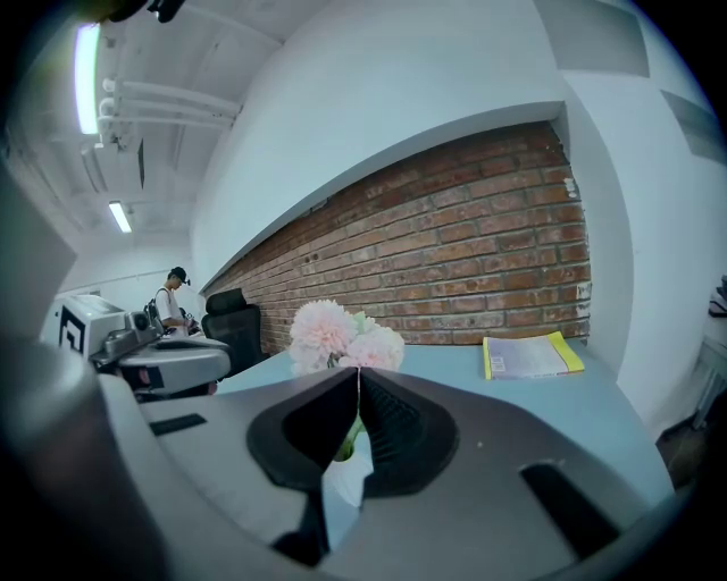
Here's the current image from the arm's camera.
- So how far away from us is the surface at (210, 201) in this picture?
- About 159.4 cm
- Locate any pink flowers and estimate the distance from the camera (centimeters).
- (335, 333), 14.4 cm
